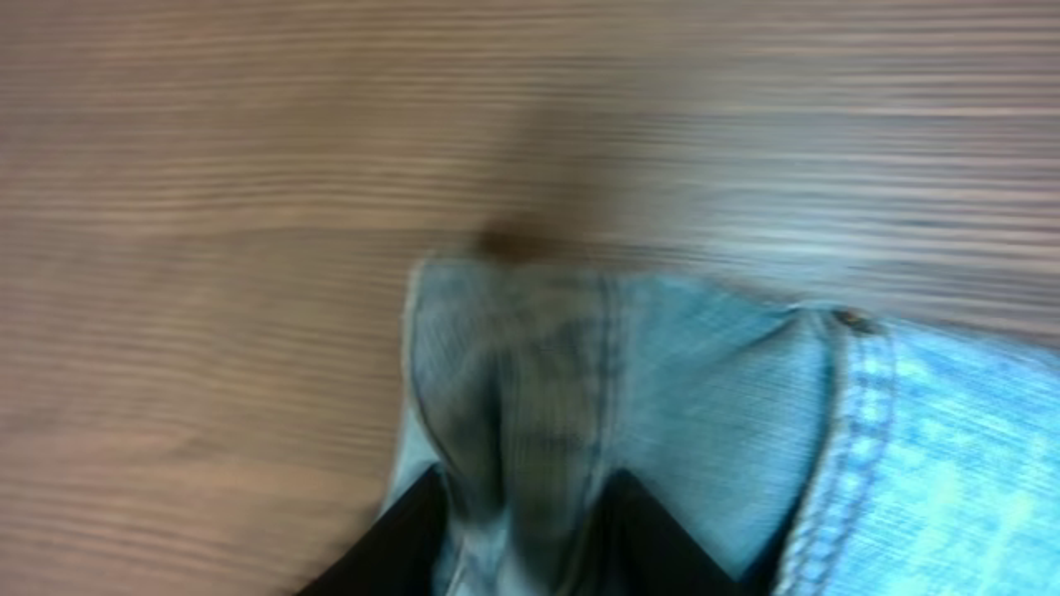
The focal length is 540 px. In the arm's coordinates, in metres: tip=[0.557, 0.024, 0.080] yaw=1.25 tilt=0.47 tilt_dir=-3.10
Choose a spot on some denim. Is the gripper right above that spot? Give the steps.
Denim: pixel (867, 421)
Going straight down, the gripper lands at: (572, 399)
Gap right in the picture ~ 0.083 m
Gap up in the picture ~ 0.000 m
Picture right, in the arm's axes = (cos(yaw), sin(yaw)) = (cos(1.25), sin(1.25)) = (0.315, 0.949)
Picture up, in the arm's axes = (-sin(yaw), cos(yaw)) = (-0.949, 0.315)
Move = gap right * picture right + gap up * picture up = 0.083 * (0.315, 0.949) + 0.000 * (-0.949, 0.315) = (0.026, 0.079) m
Target = tip + move = (0.557, 0.024) + (0.026, 0.079) = (0.583, 0.103) m
Distance to move = sqrt(0.026**2 + 0.079**2) = 0.083 m
Lined up (within 0.02 m)? 0.083 >= 0.02, so no
